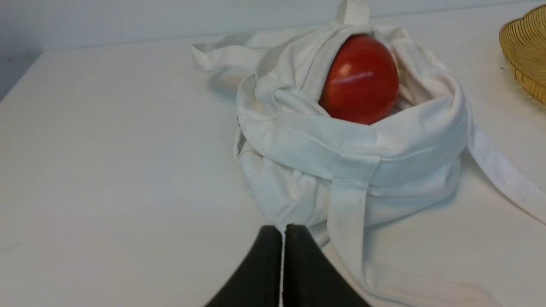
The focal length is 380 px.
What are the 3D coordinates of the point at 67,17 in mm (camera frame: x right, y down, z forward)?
(-286, -194, 533)

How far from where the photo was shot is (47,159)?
1.236 feet

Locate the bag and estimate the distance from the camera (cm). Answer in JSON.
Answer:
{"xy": [307, 149], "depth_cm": 26.0}

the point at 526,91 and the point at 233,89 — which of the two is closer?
the point at 526,91

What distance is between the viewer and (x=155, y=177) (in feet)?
1.135

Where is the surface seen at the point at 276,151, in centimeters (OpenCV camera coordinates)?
(0.1, -0.5, 27.0)

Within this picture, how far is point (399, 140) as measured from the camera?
24.8 centimetres

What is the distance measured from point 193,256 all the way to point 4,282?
13.6 centimetres

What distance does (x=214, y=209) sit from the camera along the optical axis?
1.025ft

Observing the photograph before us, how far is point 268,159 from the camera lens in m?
0.280

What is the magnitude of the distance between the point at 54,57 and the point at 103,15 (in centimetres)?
8.9

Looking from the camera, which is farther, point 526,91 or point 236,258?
point 526,91

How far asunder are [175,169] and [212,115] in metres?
0.083

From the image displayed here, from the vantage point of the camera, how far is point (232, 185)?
1.079 feet

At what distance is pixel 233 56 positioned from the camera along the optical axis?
0.360m

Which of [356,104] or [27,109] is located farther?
[27,109]

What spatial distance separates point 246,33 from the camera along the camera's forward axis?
52.7 cm

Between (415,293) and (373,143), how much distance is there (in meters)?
0.098
